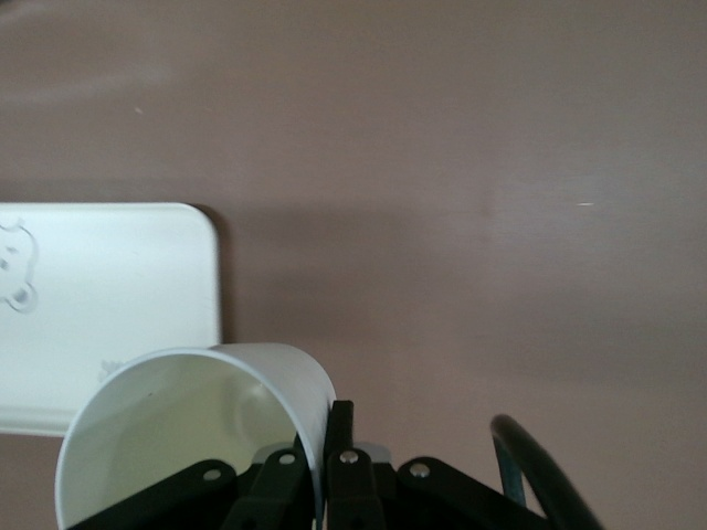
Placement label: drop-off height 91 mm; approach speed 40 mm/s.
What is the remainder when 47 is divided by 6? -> The remainder is 5.
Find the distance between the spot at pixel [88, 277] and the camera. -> Roughly 39.1 cm
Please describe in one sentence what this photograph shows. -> A black gripper holds the wall of a white cup above a brownish surface, beside a white tray bearing a simple animal drawing.
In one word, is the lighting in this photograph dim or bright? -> Dim
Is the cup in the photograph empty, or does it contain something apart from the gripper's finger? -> Apart from the gripper's finger, the cup appears to be empty.
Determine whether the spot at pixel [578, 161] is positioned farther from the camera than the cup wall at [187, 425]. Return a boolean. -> True
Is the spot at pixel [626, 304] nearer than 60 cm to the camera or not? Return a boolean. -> True
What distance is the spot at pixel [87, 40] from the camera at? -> Roughly 36.9 cm
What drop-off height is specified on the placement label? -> The specified drop-off height is 91 mm.
